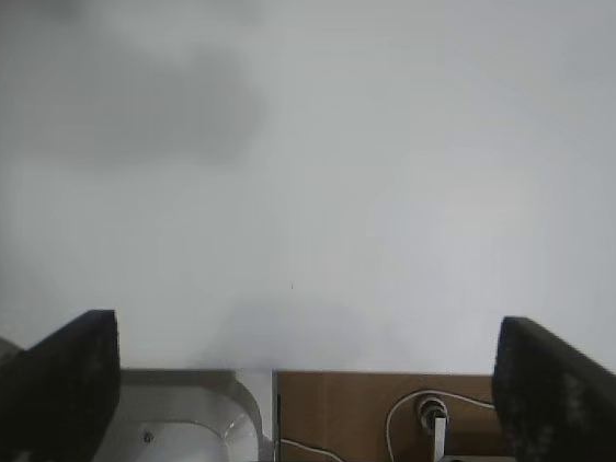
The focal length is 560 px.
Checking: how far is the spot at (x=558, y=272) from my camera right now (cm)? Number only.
32.2
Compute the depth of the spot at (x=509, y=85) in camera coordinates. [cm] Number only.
30.5
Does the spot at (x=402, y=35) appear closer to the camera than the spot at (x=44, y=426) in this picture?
no
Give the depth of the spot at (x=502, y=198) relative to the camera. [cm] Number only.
31.5
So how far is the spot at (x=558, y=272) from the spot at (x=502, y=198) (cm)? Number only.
5.3
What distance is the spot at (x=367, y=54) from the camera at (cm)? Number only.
30.2
